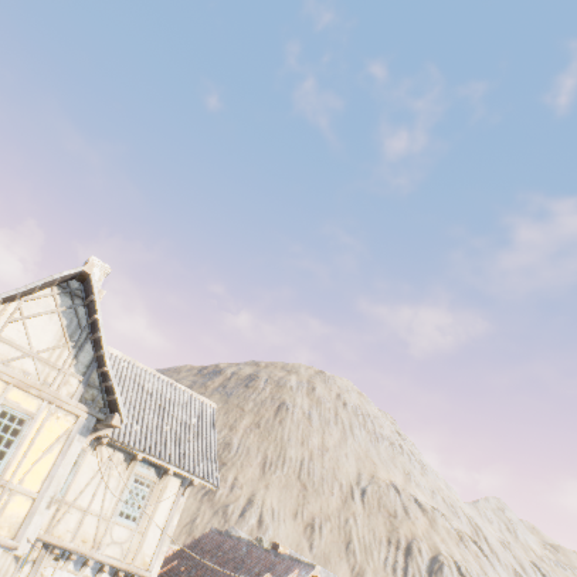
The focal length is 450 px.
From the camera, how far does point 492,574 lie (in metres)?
66.8

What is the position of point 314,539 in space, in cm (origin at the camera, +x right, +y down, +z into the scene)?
(281, 3213, 5915)

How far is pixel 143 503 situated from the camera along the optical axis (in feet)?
44.9

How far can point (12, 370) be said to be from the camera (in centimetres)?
964

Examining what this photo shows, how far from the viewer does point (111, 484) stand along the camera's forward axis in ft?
43.5

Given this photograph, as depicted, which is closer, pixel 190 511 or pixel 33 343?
pixel 33 343

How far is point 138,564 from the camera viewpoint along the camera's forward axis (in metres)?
13.2

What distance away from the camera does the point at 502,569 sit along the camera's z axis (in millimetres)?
79001

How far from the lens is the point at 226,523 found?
56157mm

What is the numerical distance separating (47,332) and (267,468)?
65720mm

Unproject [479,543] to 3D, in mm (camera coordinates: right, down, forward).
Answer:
(28895, 39553, 74596)

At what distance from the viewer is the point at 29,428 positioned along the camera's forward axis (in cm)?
963

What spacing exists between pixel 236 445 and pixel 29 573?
64.7 metres

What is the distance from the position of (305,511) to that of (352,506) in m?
8.23

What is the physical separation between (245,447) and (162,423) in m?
62.4

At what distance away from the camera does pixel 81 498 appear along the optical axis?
1265 centimetres

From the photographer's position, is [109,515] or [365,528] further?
[365,528]

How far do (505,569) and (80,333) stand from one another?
91.1 m

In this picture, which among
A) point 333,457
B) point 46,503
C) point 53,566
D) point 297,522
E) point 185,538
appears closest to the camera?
point 46,503

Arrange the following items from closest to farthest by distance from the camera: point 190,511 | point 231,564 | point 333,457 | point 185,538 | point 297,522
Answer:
point 231,564, point 185,538, point 190,511, point 297,522, point 333,457

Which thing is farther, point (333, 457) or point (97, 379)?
point (333, 457)

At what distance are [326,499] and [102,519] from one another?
202 ft

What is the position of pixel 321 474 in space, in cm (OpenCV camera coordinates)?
(464, 2973, 7386)
